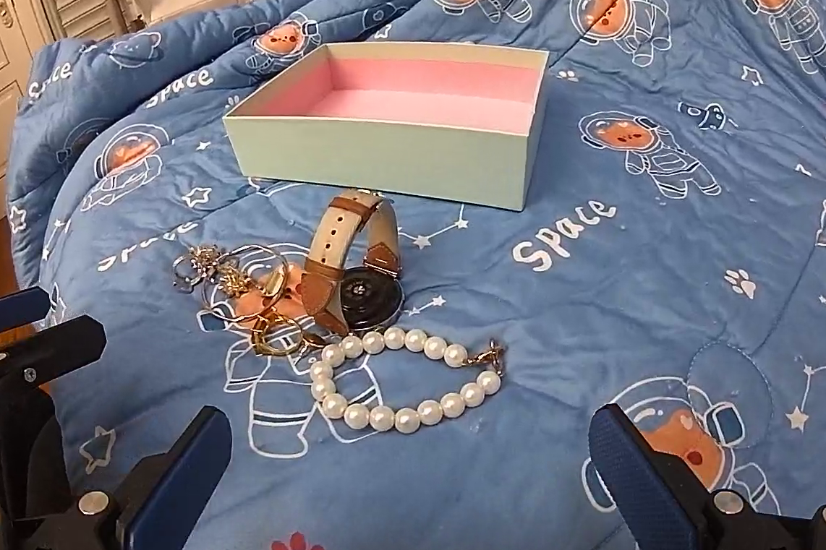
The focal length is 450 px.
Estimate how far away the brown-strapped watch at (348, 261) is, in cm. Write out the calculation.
Real span ≈ 6.2 cm
Endpoints: (344, 192), (354, 332)
Span in pixels = sqrt((354 - 344)^2 + (332 - 192)^2) = 140 px
Depth = focal length * real span / span in pixels = 450 * 6.2 / 140 = 19.9 cm
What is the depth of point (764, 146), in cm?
27.7
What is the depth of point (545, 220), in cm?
23.8
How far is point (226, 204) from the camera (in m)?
0.282
